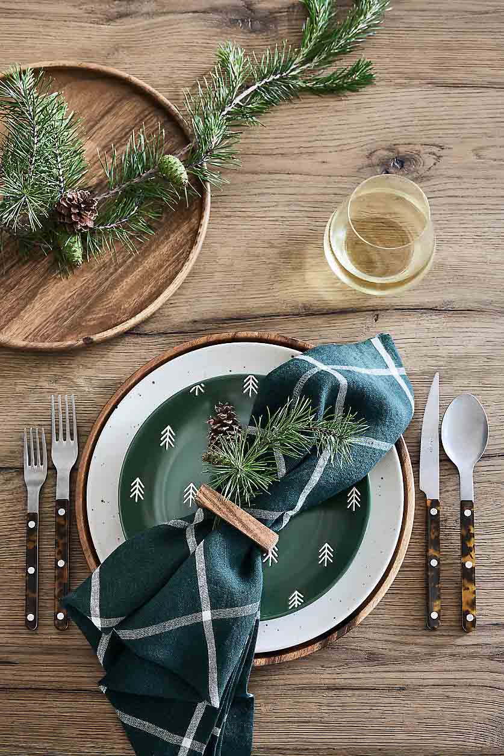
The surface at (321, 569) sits thirty-three inches from the camera.
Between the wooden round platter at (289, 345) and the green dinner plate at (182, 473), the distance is six inches.
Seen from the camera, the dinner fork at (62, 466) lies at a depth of thirty-four inches.
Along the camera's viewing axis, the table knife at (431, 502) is thirty-four inches out.
